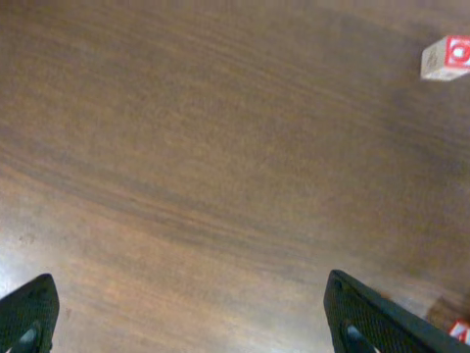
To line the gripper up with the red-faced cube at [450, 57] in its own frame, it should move 9.5 inches to the right and 1.7 inches up.
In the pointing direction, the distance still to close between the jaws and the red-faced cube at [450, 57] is 9.6 inches.
